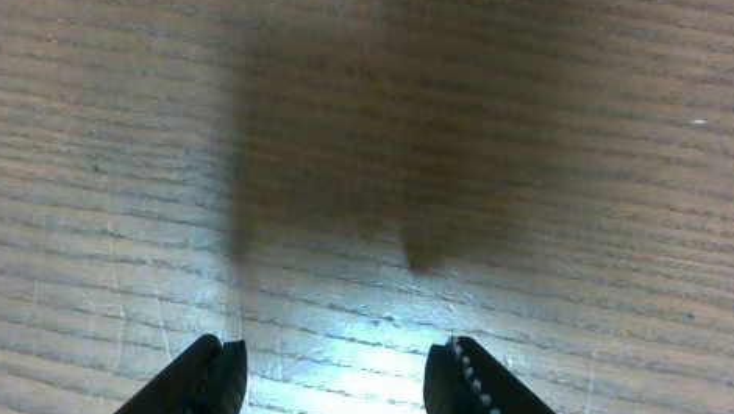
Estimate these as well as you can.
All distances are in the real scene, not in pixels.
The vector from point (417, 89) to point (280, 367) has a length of 7.3 cm.
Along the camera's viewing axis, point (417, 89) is 11.1 cm out.
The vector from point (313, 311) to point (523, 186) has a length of 5.6 cm.
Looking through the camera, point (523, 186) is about 11.5 cm away.
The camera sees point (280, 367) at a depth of 12.4 cm.
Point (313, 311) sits 12.1 cm from the camera.
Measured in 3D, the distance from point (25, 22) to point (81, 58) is 1.5 cm.
